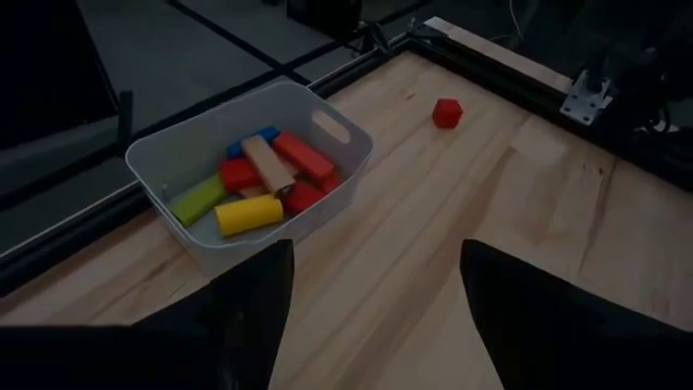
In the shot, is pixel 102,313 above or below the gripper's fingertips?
Below
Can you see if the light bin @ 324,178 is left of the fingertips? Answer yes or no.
Yes
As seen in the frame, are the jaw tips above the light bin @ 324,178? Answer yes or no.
No
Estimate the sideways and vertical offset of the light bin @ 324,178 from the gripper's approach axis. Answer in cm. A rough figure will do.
4 cm to the left and 5 cm down
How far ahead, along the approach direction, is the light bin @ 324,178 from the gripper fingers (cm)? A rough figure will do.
26 cm
